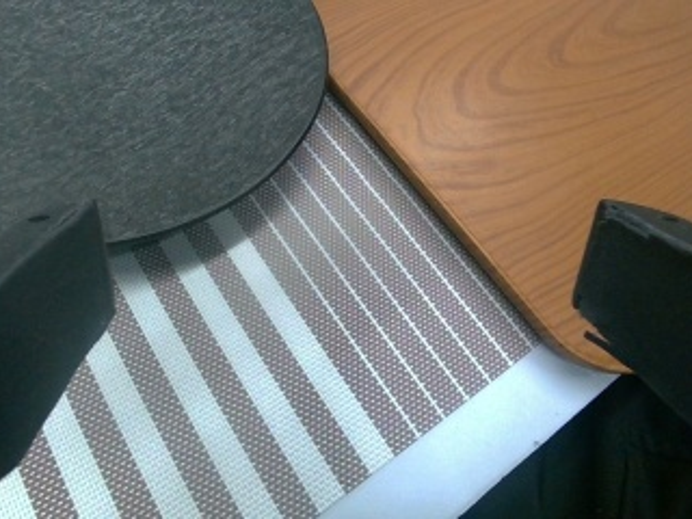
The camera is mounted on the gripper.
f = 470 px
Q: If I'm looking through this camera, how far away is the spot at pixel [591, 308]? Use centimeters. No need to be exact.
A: Roughly 9 centimeters.
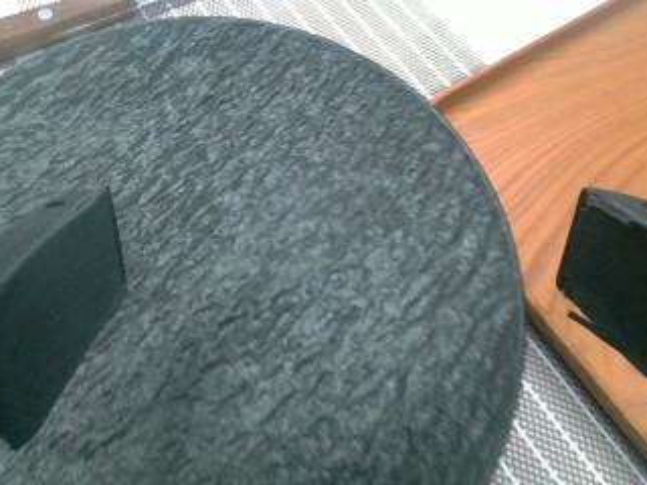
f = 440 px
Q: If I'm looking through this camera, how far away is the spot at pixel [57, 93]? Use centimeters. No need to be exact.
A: Roughly 16 centimeters.
